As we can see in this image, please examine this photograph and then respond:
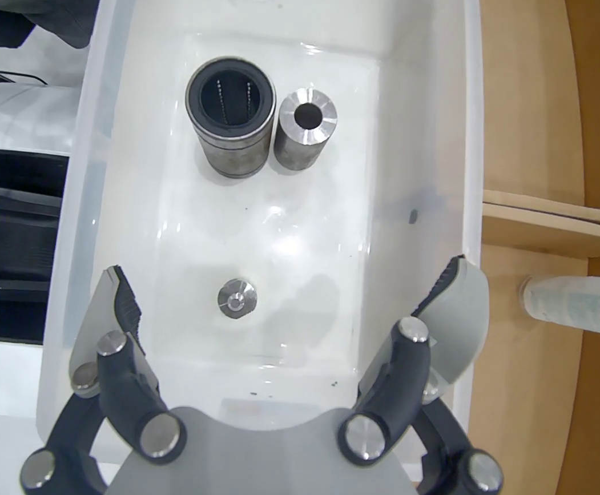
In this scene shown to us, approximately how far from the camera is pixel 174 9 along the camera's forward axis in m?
0.20

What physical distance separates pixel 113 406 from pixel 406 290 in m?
0.17

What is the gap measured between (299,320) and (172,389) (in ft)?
0.38

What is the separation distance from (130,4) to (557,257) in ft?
1.25

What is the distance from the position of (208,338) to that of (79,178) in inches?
5.73

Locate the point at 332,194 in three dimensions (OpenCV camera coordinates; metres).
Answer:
(0.026, -0.044, 0.231)

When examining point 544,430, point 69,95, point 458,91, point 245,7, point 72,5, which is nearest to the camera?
point 458,91

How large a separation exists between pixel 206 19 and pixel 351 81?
0.424 feet

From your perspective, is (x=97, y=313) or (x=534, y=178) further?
(x=534, y=178)

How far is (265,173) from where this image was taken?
22.4 centimetres

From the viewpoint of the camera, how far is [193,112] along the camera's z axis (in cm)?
14.8

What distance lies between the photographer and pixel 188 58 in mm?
218

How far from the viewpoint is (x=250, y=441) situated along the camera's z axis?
5.6 centimetres

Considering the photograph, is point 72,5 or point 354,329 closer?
point 354,329

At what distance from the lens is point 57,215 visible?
18.40 inches

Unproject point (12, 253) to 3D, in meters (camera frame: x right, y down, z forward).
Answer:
(-0.524, 0.011, 0.431)

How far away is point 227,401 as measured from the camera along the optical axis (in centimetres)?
21.1

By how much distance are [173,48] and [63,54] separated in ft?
2.81

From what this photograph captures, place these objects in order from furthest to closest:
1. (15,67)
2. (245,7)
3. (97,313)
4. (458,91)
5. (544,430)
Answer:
(15,67)
(544,430)
(245,7)
(458,91)
(97,313)

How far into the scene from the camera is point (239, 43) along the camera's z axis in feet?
0.73

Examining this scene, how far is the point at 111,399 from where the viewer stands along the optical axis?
0.07 metres

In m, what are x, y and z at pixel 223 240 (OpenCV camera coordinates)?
(-0.063, -0.005, 0.216)

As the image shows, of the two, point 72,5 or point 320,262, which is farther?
point 72,5
